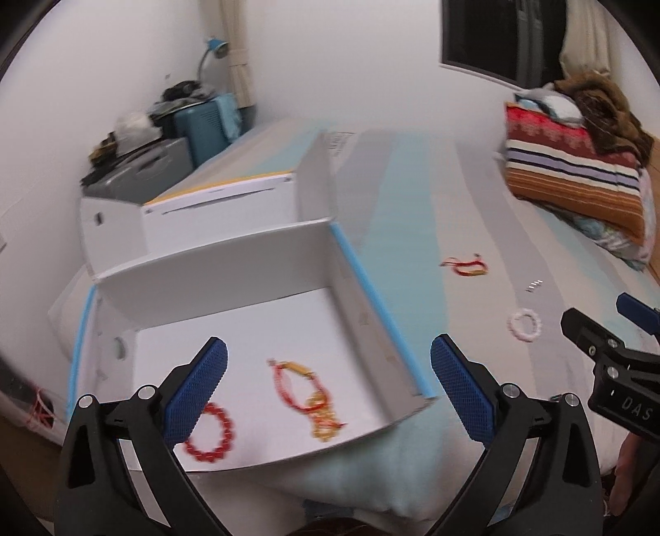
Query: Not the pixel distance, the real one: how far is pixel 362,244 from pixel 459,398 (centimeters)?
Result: That's roughly 40.4 cm.
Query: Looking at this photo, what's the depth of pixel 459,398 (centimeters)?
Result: 7.7 cm or so.
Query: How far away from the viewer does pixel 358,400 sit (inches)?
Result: About 10.3 in from the camera.
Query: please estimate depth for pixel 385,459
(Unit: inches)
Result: I'd estimate 8.3 in.
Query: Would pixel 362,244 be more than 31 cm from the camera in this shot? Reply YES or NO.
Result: YES.
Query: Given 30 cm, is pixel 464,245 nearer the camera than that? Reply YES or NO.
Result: NO.
